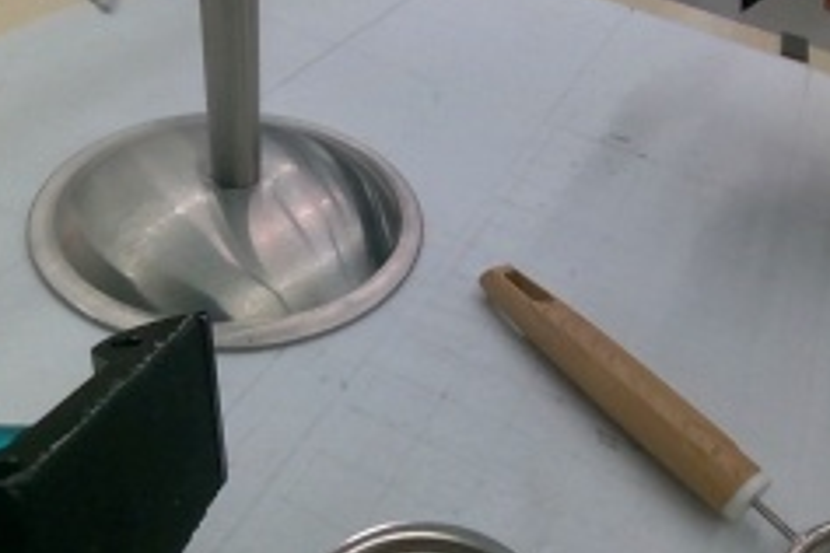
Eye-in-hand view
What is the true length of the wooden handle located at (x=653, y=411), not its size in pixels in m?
approximately 0.119 metres
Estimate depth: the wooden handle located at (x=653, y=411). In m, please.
approximately 0.241 metres
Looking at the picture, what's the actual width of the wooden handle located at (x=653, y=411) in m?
approximately 0.019 metres
